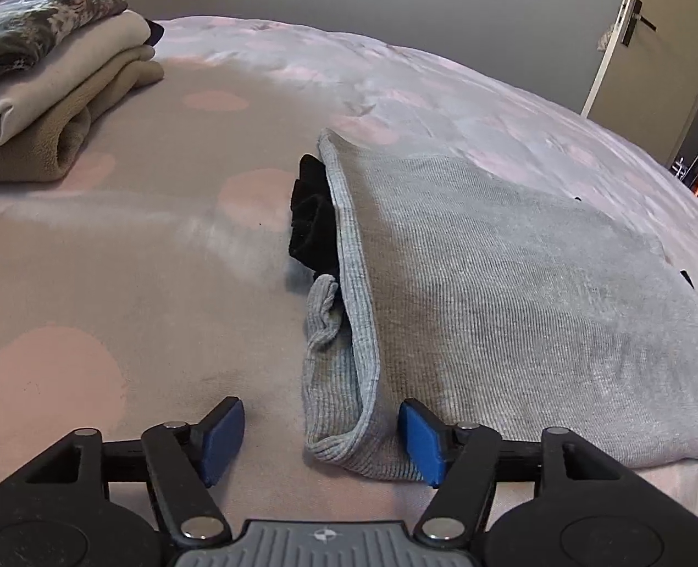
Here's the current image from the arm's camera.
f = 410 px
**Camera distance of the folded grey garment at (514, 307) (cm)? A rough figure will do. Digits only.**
21

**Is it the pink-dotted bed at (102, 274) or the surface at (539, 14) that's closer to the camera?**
pink-dotted bed at (102, 274)

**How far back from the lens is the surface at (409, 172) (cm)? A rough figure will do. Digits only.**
31

